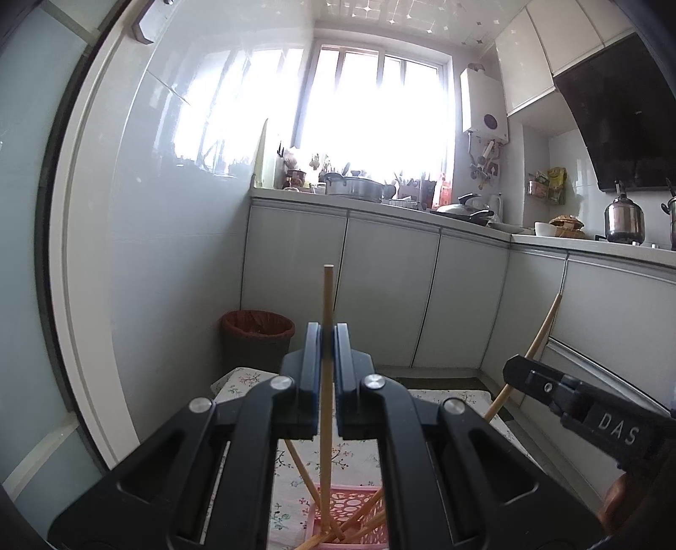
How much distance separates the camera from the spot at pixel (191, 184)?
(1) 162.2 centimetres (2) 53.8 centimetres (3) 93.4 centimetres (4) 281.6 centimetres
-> 2
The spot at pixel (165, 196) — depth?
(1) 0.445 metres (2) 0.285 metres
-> 1
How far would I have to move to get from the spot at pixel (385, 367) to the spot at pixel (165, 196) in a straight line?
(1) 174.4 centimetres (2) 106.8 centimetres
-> 2
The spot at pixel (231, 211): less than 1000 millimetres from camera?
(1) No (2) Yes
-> 2
